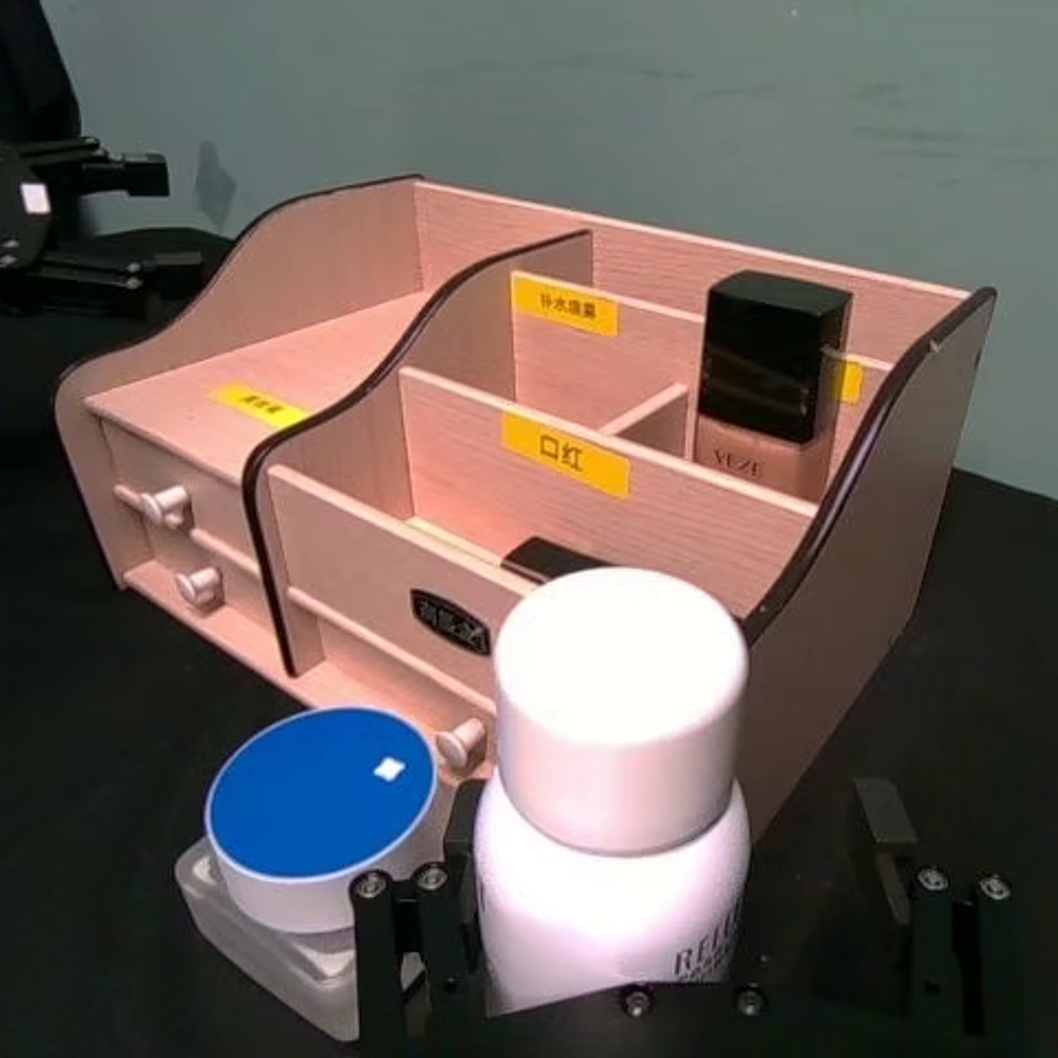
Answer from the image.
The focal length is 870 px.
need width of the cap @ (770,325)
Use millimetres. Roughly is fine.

approx. 36mm

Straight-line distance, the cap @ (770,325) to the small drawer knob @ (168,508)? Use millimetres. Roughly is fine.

approx. 215mm

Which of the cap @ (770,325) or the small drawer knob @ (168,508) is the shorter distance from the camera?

the cap

